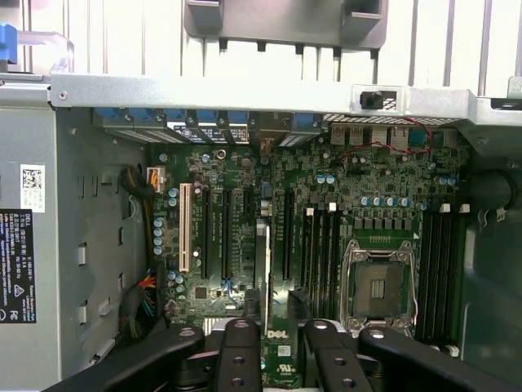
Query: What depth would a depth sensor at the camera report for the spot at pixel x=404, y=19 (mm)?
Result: 335 mm
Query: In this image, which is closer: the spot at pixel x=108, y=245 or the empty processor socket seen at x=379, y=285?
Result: The spot at pixel x=108, y=245
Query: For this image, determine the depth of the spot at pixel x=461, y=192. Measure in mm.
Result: 328 mm
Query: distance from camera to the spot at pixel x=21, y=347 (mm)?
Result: 179 mm
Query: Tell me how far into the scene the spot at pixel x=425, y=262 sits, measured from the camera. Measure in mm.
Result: 329 mm
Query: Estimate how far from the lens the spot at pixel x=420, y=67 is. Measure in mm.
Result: 339 mm
